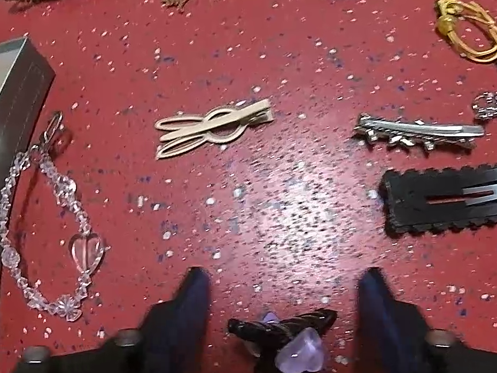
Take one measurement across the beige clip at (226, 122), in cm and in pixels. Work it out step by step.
Physical size ≈ 5.4 cm
Opposite edges: (159, 139), (272, 112)
Size in pixels = √((272 − 159)² + (139 − 112)²) = 116 px
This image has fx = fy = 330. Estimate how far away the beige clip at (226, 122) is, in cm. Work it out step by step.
Distance from the camera = focal length × physical size ÷ size in pixels = 330 × 5.4 ÷ 116 = 15.4 cm
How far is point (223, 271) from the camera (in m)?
0.127
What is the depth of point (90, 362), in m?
0.065
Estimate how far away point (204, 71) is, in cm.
16.1
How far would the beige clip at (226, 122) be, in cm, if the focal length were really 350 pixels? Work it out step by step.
Distance from the camera = focal length × physical size ÷ size in pixels = 350 × 5.4 ÷ 116 = 16.3 cm
